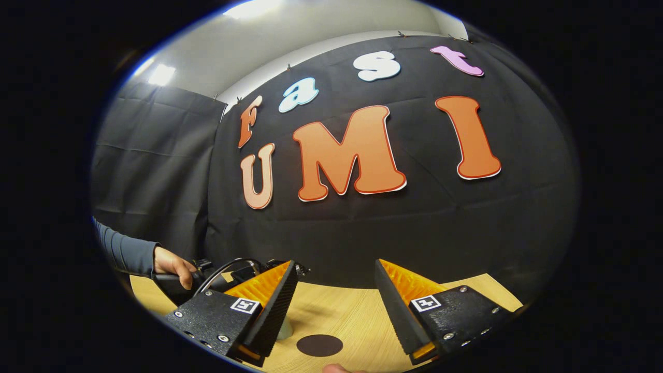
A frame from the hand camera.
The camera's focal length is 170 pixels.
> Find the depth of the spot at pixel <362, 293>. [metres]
About 0.427 metres
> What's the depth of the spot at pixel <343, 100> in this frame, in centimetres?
About 50.7 centimetres
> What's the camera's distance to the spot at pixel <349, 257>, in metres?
About 0.471 metres
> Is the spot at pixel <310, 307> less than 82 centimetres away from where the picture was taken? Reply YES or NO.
YES
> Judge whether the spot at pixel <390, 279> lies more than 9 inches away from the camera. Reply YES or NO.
NO
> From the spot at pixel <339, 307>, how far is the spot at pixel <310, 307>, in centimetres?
About 8.1 centimetres
